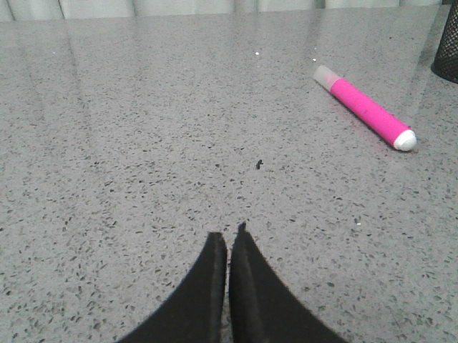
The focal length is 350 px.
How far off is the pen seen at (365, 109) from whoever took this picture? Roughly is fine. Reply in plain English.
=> The depth of the pen seen at (365, 109) is 27 centimetres.
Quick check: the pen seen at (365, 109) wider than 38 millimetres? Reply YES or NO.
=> NO
